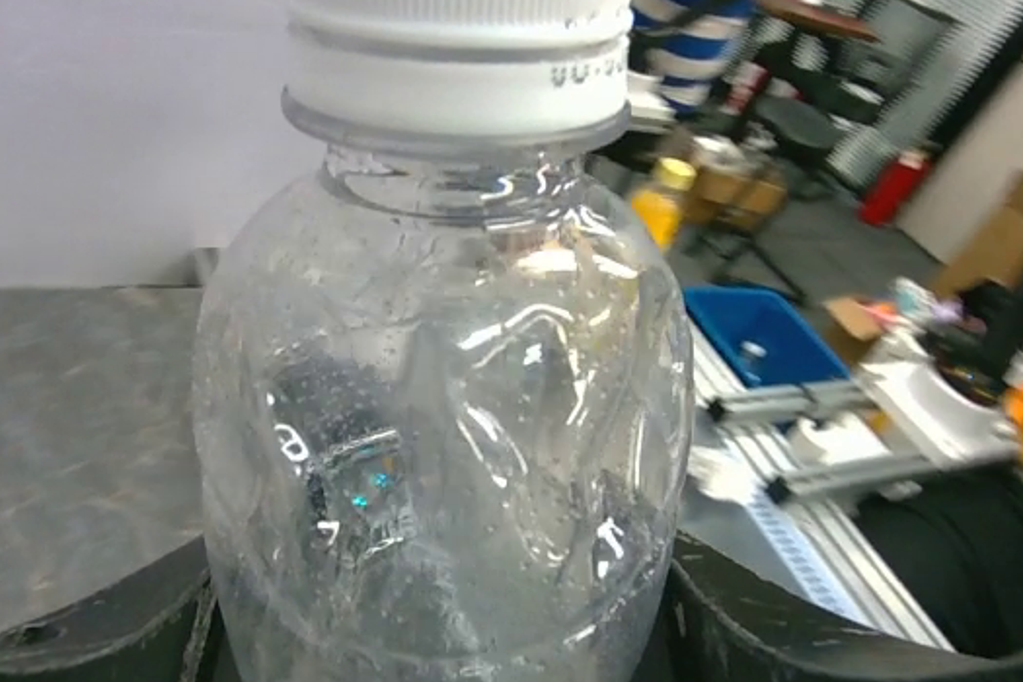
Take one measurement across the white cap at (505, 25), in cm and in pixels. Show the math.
True size ≈ 3.1 cm
Opposite edges: (291, 25), (628, 25)
Size in pixels = 628 - 291 = 337 px
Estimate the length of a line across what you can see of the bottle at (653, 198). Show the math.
True size ≈ 4.7 cm
Opposite edges: (637, 193), (682, 207)
Size in pixels = √((682 - 637)² + (207 - 193)²) = 47 px
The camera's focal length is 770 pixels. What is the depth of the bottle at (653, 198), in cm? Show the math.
Distance from the camera = focal length × true size / size in pixels = 770 × 4.7 / 47 = 77.0 cm
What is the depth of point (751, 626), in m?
0.07
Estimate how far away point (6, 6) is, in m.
0.57
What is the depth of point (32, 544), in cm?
51.5
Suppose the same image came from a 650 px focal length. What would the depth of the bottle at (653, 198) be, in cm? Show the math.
Distance from the camera = focal length × true size / size in pixels = 650 × 4.7 / 47 = 65.0 cm
